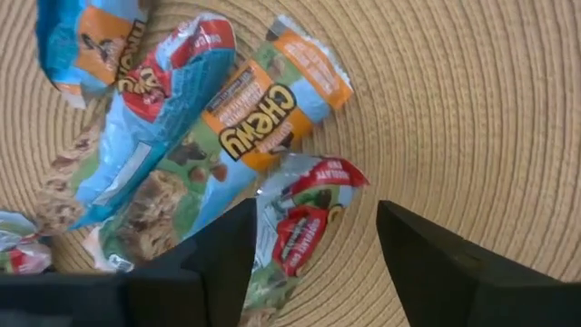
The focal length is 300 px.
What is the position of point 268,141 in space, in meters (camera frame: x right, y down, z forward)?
(-0.009, -0.008, 0.113)

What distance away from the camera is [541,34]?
0.096 meters

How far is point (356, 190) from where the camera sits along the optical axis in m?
0.115

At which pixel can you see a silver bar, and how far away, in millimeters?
[304,213], 111 millimeters

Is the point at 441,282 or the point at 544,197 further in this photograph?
the point at 544,197

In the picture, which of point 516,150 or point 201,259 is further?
point 516,150

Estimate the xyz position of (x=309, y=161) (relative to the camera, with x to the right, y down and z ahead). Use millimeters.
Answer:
(7, 0, 114)

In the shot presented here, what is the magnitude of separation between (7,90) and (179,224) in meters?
0.118

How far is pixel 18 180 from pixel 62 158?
0.058 m

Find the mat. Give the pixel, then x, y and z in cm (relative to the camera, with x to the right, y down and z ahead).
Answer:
(454, 109), at (5.9, -1.9, 10.6)

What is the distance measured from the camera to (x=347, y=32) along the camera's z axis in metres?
0.110

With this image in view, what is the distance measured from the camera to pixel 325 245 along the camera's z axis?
0.409 ft

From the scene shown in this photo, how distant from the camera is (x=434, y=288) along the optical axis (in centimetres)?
6.9

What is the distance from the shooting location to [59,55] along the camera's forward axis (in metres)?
0.118

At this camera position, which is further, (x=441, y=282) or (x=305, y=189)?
(x=305, y=189)

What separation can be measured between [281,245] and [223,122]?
0.052 meters

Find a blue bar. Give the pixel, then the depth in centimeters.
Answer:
(250, 123), 11.2 centimeters

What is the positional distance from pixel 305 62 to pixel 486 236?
9.4 centimetres

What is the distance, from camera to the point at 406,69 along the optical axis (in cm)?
10.7

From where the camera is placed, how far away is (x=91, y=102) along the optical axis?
0.140 meters
